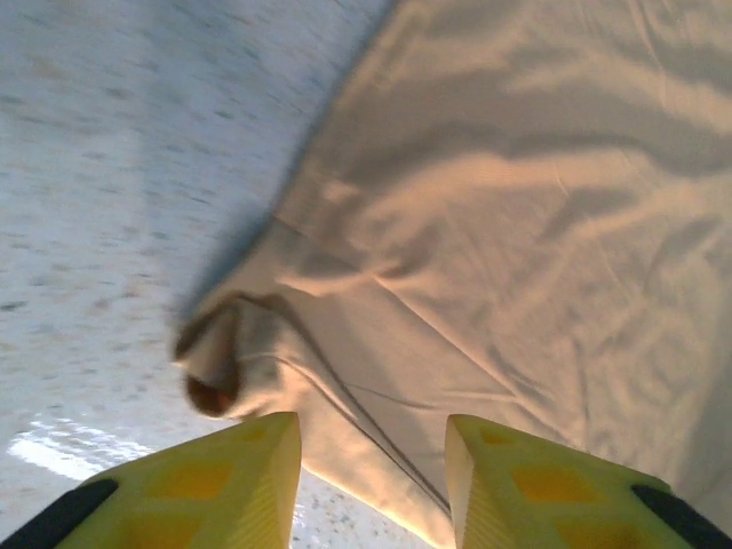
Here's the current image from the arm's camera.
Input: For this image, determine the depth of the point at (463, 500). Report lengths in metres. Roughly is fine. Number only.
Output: 0.08
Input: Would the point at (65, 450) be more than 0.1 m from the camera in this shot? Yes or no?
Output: Yes
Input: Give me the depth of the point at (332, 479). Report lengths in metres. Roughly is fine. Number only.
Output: 0.21
